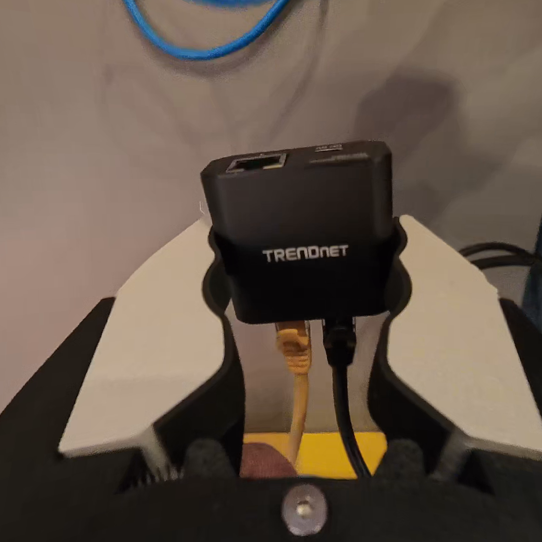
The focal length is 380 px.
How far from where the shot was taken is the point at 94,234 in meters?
0.279

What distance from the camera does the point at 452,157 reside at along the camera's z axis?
272 mm

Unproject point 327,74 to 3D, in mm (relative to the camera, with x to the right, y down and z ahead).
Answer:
(41, -139, 251)

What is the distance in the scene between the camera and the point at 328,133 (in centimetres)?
26.4

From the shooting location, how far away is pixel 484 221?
0.289 meters

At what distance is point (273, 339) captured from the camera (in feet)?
1.024

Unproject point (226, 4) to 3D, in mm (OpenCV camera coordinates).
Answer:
(-28, -174, 236)

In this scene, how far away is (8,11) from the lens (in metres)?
0.234

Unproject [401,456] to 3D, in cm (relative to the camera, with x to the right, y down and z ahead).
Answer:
(2.1, 2.8, 5.8)

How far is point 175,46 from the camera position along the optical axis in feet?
0.796

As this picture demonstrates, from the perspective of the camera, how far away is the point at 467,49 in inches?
9.81

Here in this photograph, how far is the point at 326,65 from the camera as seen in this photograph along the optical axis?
0.250 m
